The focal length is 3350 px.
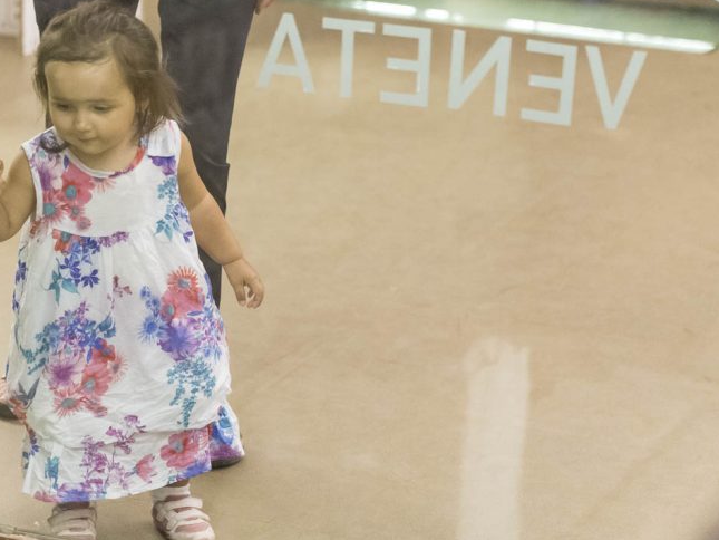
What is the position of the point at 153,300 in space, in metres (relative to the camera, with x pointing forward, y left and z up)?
(4.47, 0.27, -0.04)

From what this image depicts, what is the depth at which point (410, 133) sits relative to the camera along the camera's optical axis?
167 inches

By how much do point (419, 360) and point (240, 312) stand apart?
0.91ft

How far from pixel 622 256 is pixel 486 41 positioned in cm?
33

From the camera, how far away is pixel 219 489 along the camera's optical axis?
15.7 feet

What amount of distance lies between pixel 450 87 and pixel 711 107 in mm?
384

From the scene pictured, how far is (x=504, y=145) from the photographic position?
4.18 meters

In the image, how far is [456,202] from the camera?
4309mm

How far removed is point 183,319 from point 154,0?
1.49ft

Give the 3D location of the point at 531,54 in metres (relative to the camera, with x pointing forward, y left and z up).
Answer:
(4.07, -0.21, 0.26)

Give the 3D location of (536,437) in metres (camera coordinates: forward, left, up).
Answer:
(4.48, -0.24, -0.22)

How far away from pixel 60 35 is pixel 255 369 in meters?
0.61

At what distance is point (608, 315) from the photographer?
428 centimetres

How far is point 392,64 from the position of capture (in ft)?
13.7

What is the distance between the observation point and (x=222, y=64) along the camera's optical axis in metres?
4.34

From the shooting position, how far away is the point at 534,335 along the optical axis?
4.37m

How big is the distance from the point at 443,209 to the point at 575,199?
20 centimetres

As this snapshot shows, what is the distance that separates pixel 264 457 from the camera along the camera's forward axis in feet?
15.7
